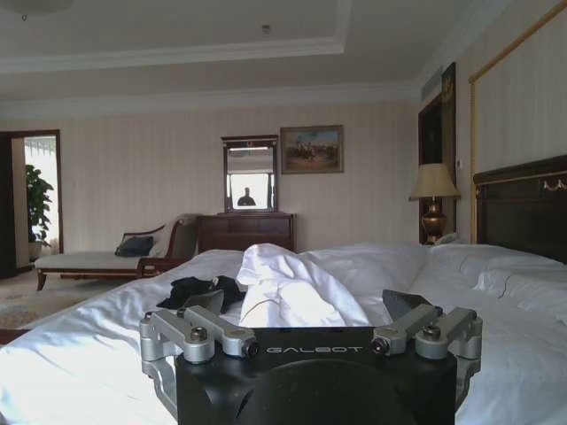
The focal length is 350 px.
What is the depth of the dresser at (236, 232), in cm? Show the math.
Physical size ≈ 115.0 cm
Opposite edges: (198, 233), (293, 231)
Size in pixels = √((293 − 198)² + (233 − 231)²) = 95 px
Distance from the camera = focal length × physical size / size in pixels = 350 × 115.0 / 95 = 423.7 cm
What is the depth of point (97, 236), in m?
4.83
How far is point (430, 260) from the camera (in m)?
2.32
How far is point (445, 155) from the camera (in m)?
3.42
